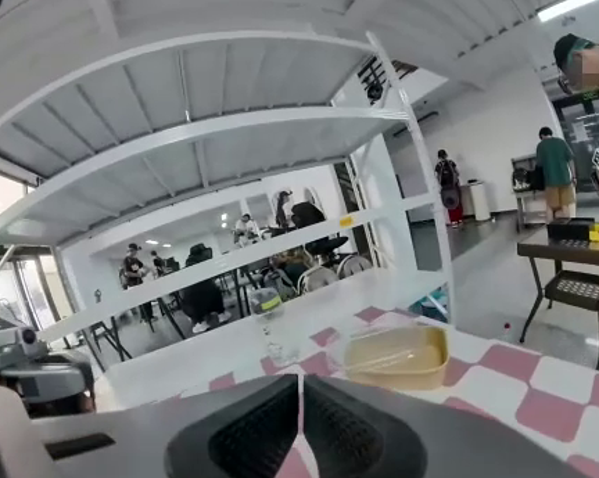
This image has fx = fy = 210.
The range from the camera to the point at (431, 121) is 3771 millimeters.
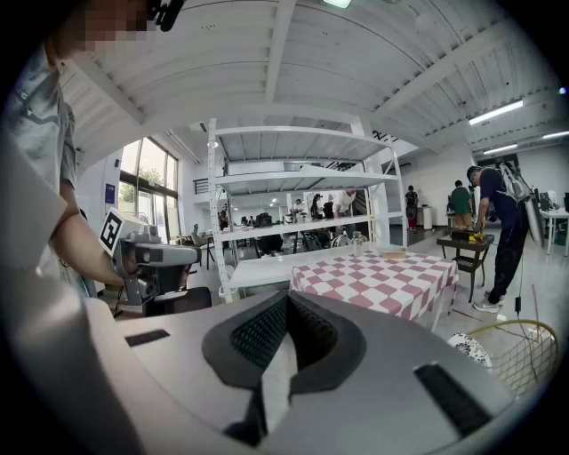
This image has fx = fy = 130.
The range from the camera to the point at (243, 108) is 1448 millimeters.
